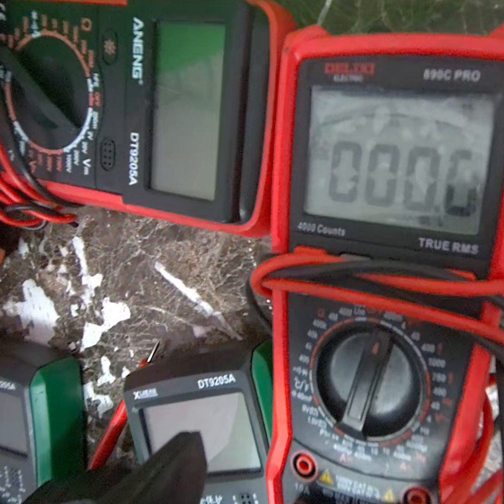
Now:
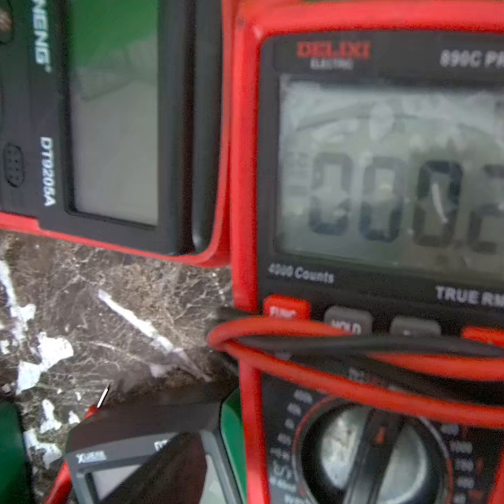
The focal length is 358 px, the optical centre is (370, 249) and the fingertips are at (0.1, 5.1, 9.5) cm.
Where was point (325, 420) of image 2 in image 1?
[334, 345]
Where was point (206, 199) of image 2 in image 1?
[251, 179]
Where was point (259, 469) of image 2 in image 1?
[284, 383]
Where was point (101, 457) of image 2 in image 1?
[153, 393]
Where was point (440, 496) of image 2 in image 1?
[421, 402]
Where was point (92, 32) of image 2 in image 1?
[175, 55]
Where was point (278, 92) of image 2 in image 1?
[310, 98]
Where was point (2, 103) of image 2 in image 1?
[104, 107]
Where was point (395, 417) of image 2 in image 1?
[387, 338]
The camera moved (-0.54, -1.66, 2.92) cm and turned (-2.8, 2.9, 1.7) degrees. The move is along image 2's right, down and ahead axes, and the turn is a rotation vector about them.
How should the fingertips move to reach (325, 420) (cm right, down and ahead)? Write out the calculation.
In image 1: (334, 345)
Lens distortion: small
With the camera's turn undone = (334, 345) rotated by (2.8, -2.9, -1.7) degrees = (319, 328)
Shift in y = 328 - 420 = -92 px
Pixels from centre = 328 - 249 = 79 px
Depth = (focal length * move down - pixels from centre * move ahead) / shift = (358 * (-1.66) - 79 * 2.92) / (-92) = (-594.28 - 230.68) / (-92) = -824.96 / (-92) = 9.0 cm
Right of the camera: about -1.1 cm
Down from the camera: about 4.0 cm
From the fingertips = (right, down, depth) - fingertips = (-1.1, 4.0, 9.0) - (0.1, 5.1, 9.5) = (-1.2, -1.1, -0.5) cm
Between the fingers? maybe
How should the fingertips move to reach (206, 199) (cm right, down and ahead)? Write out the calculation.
In image 1: (251, 179)
Lens distortion: small, but non-square pixels can throw off triangulation
Depth by eye: about 10.9 cm
Right of the camera = (x - centre x) * depth / focal length = (206 - 370) * 10.9 / 358 = -5.0 cm
Down from the camera = (y - centre y) * depth / focal length = (199 - 249) * 10.9 / 358 = -1.5 cm
From the fingertips = (right, down, depth) - fingertips = (-5.0, -1.5, 10.9) - (0.1, 5.1, 9.5) = (-5.1, -6.6, 1.4) cm
Between the fingers? no
